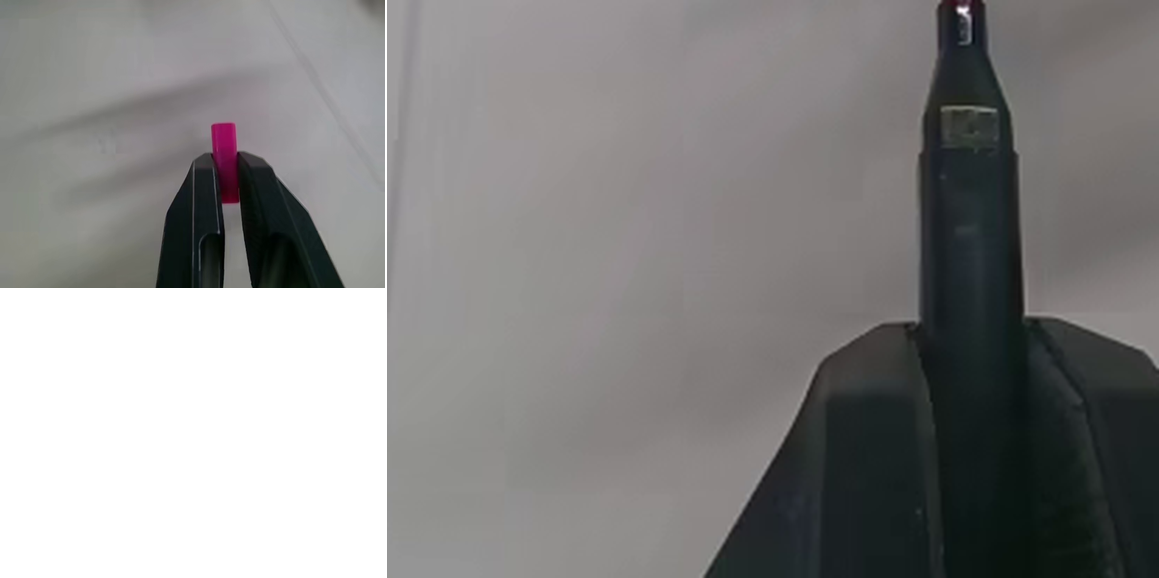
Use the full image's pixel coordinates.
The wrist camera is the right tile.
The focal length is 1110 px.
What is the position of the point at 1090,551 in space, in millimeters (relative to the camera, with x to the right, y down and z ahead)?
(20, 17, 68)

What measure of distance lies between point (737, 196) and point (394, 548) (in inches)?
4.29

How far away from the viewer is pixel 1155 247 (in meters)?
0.18

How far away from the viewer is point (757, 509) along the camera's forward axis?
0.07m

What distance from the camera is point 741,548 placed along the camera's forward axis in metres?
0.07

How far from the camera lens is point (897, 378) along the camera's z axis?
0.08m

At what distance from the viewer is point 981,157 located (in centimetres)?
9.9

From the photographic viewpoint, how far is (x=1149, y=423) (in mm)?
73

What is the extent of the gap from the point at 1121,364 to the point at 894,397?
17 millimetres

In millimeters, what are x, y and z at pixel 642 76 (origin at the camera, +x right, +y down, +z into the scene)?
(-31, -52, 272)

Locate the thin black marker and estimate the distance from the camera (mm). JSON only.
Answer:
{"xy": [970, 241], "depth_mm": 95}

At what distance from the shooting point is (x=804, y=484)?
0.235 feet

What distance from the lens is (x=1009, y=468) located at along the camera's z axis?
0.09 metres
